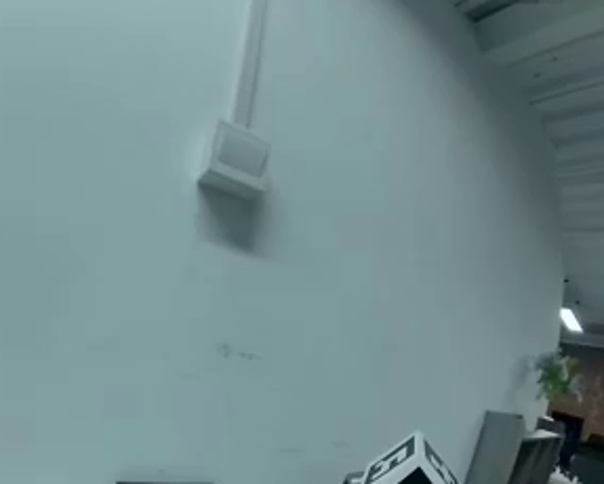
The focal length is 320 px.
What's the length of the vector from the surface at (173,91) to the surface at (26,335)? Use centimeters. The surface at (173,91) and the surface at (26,335) sit about 40.4 cm from each other.
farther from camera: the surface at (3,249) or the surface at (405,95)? For the surface at (3,249) versus the surface at (405,95), the deeper object is the surface at (405,95).
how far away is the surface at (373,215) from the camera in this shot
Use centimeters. The estimated depth of the surface at (373,215) from the camera is 66.9 cm.
